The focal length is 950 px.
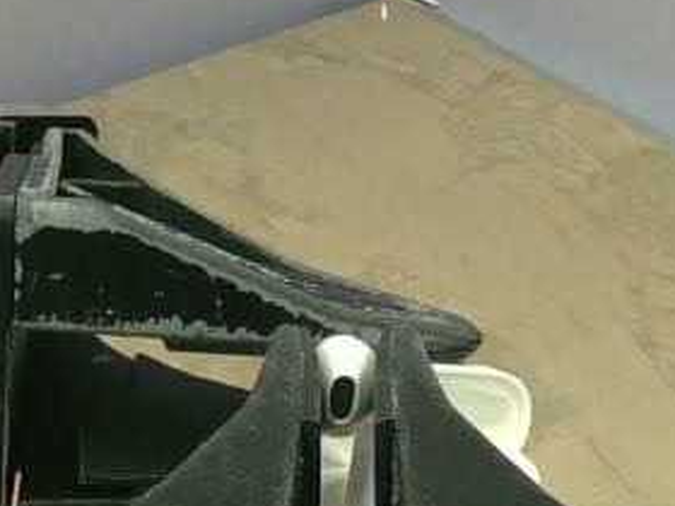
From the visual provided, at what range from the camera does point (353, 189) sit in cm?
57.0

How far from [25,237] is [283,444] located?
0.224ft

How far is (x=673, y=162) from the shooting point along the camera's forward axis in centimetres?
59.7

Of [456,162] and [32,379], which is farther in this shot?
[456,162]

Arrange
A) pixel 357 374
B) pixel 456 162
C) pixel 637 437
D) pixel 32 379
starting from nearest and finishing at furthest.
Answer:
1. pixel 357 374
2. pixel 32 379
3. pixel 637 437
4. pixel 456 162

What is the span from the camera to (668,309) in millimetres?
490

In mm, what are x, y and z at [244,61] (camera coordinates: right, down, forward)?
(-67, -139, 688)

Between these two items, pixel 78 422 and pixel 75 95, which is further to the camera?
pixel 75 95

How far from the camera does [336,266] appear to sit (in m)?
0.514

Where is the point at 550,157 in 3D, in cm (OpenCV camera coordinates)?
(13.6, -6.1, 60.0)

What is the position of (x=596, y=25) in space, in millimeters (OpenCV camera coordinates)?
(184, -162, 668)

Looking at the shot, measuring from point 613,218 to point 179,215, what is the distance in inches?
15.84

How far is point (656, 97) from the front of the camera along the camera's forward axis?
2.109 ft

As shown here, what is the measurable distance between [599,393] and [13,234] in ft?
1.159

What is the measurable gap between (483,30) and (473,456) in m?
0.696

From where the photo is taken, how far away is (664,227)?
545 millimetres

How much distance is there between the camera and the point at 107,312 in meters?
0.150

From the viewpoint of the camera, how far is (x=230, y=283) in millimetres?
154

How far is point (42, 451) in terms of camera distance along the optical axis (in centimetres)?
16.3

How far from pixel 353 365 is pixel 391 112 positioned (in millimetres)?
516

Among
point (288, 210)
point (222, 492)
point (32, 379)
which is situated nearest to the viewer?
point (222, 492)

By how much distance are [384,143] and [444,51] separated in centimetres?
13.7

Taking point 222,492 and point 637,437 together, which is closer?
point 222,492
